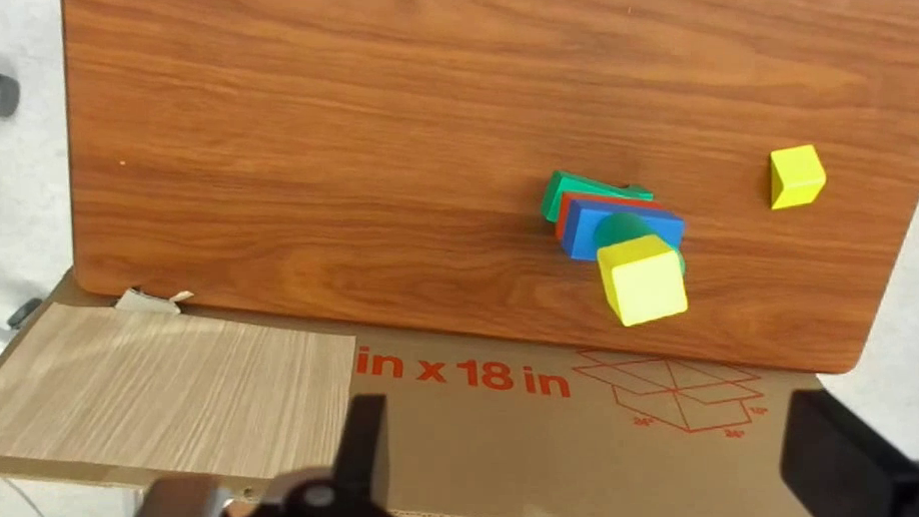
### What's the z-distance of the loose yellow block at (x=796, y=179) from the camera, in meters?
around 0.501 m

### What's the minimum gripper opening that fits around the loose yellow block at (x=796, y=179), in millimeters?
around 36 mm

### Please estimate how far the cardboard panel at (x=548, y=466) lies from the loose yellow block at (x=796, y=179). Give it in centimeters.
around 25.8 cm

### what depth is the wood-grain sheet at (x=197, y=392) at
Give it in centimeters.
around 48.1 cm

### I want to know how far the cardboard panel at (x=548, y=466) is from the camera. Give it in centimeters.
around 48.0 cm

